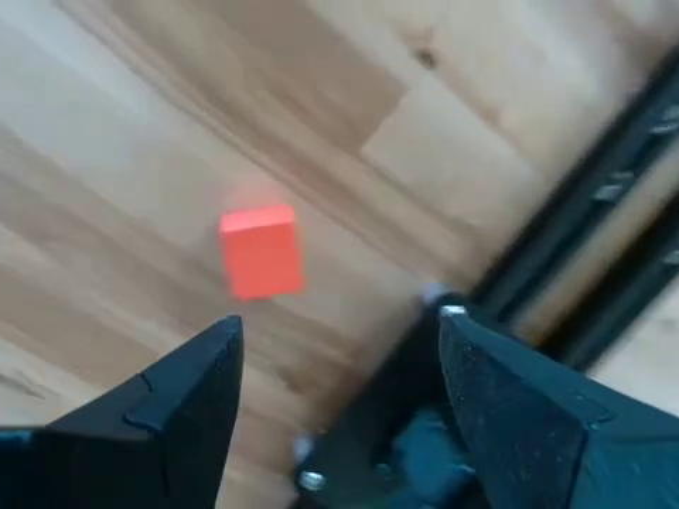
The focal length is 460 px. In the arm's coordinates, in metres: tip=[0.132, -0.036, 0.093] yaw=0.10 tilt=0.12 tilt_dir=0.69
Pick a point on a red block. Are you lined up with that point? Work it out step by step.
Red block: at (263, 253)
Spot straight below the gripper: (303, 228)
Gap right in the picture ≈ -0.018 m
Gap up in the picture ≈ -0.002 m
Picture right, in the arm's axes = (cos(yaw), sin(yaw)) = (cos(0.10), sin(0.10)) = (0.995, 0.100)
Picture up, in the arm's axes = (-sin(yaw), cos(yaw)) = (-0.100, 0.995)
Move = gap right * picture right + gap up * picture up = -0.018 * (0.995, 0.100) + (-0.002) * (-0.100, 0.995) = (-0.018, -0.004) m
New position = tip + move = (0.132, -0.036) + (-0.018, -0.004) = (0.114, -0.040) m
Distance to move = sqrt((-0.018)^2 + (-0.004)^2) = 0.018 m
Lined up (within 0.02 m)? 0.018 < 0.02, so yes
